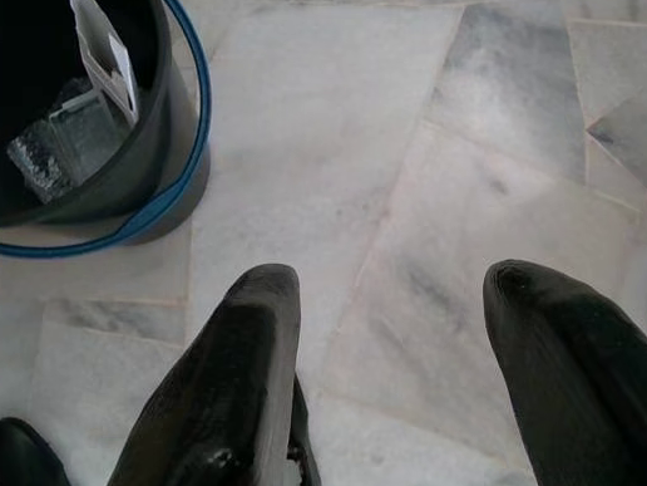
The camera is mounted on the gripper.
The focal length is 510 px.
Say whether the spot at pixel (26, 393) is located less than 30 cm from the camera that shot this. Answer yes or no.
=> no
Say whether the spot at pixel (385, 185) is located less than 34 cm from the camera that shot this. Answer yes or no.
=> no
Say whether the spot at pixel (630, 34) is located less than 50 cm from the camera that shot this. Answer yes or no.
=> no
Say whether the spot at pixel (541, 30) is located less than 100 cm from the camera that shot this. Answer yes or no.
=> yes
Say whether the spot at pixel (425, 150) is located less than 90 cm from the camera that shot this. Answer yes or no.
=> yes
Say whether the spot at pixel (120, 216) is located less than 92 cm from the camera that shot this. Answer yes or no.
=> yes
